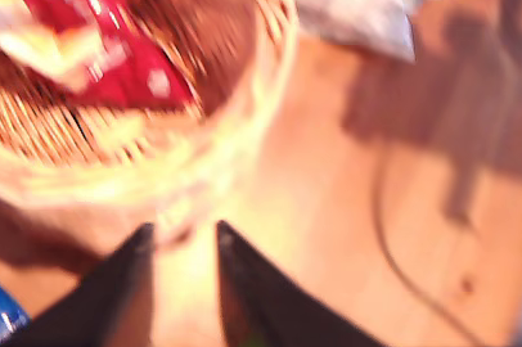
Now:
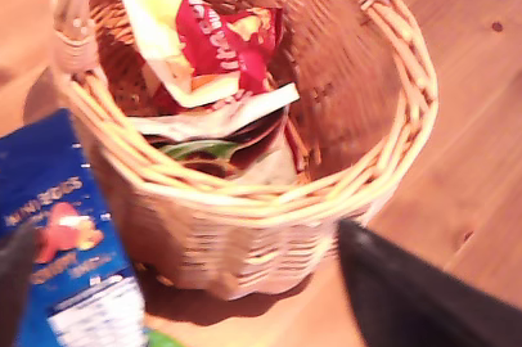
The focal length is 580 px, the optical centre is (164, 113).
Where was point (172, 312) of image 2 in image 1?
hidden
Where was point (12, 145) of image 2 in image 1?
out of view
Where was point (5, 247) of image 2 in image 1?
on the gripper
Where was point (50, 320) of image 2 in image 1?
out of view
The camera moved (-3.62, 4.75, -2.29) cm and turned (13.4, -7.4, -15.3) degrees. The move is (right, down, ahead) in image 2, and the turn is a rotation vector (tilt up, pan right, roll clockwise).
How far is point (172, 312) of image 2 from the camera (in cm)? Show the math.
In image 1: hidden, so can't triangulate
Depth ≈ 32.2 cm
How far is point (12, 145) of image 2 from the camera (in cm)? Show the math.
In image 1: out of view, so can't triangulate
Depth ≈ 24.0 cm
